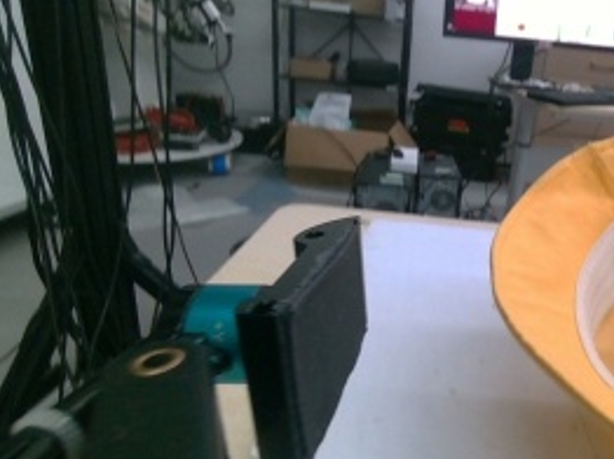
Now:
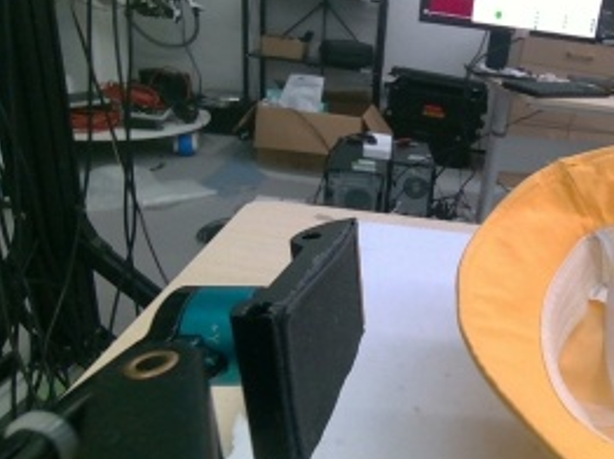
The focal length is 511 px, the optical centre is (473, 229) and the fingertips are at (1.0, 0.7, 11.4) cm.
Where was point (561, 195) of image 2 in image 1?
[591, 179]
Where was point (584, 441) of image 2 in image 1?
out of view
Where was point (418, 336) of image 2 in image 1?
[451, 323]
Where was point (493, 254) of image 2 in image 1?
[525, 234]
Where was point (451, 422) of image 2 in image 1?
[486, 404]
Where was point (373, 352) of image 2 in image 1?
[408, 339]
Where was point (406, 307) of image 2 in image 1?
[439, 297]
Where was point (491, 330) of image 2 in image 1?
[527, 303]
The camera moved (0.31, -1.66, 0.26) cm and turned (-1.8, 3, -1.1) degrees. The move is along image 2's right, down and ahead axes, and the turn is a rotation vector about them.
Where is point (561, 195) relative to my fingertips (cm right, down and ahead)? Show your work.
Match in image 1: (591, 179)
Lens distortion: small
Corrected for the turn = (591, 179) rotated by (1.8, -3, 1.1) degrees = (565, 165)
Shift in y = 165 - 195 = -30 px
Pixels from centre = 165 - 229 = -64 px
Depth = (focal length * move down - pixels from centre * move ahead) / shift = (511 * (-1.66) - (-64) * 0.26) / (-30) = (-848.26 - (-16.64)) / (-30) = -831.62 / (-30) = 27.7 cm
Right of the camera = (x - centre x) * depth / focal length = (561 - 473) * 27.7 / 511 = 4.8 cm
Down from the camera = (y - centre y) * depth / focal length = (195 - 229) * 27.7 / 511 = -1.8 cm
Offset = (right, down, depth) - fingertips = (4.8, -1.8, 27.7) - (1.0, 0.7, 11.4) = (3.8, -2.5, 16.3) cm
Would closing now pinch that exact spot? no
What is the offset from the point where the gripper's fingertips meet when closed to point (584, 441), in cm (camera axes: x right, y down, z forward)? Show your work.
Match in image 1: out of view, so can't triangulate
Depth by eye ~ 16.5 cm
Right of the camera = (x - centre x) * depth / focal length = (584 - 473) * 16.5 / 511 = 3.6 cm
Down from the camera = (y - centre y) * depth / focal length = (441 - 229) * 16.5 / 511 = 6.8 cm
Offset = (right, down, depth) - fingertips = (3.6, 6.8, 16.5) - (1.0, 0.7, 11.4) = (2.6, 6.1, 5.1) cm
Would closing now pinch that exact spot? no
